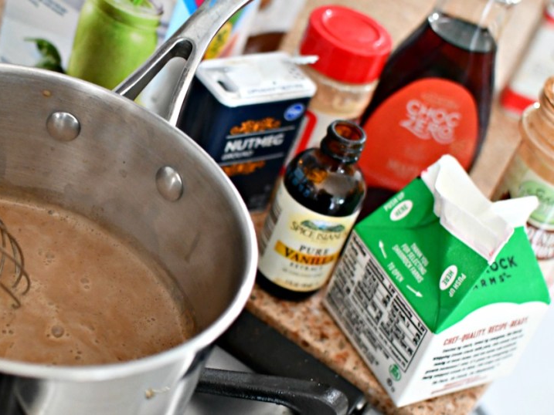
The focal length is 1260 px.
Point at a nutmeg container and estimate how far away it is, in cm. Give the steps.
Pixel: (249, 117)
Endpoints: (247, 207), (250, 55)
Apparent span = sqrt((250 - 247)^2 + (207 - 55)^2) = 152 px
Physical span: about 8.5 cm
Distance = focal length * physical span / apparent span = 1260 * 8.5 / 152 = 70.5 cm
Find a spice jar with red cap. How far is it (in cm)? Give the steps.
Pixel: (341, 67)
Endpoints: (316, 146), (355, 11)
Apparent span = sqrt((355 - 316)^2 + (146 - 11)^2) = 141 px
Physical span: about 8.0 cm
Distance = focal length * physical span / apparent span = 1260 * 8.0 / 141 = 71.5 cm
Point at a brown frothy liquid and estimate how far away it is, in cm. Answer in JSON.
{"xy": [59, 298], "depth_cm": 60.9}
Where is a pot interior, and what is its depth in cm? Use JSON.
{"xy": [55, 167], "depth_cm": 64.3}
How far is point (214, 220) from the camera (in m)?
0.586
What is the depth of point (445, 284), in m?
0.628
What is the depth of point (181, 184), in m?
0.600
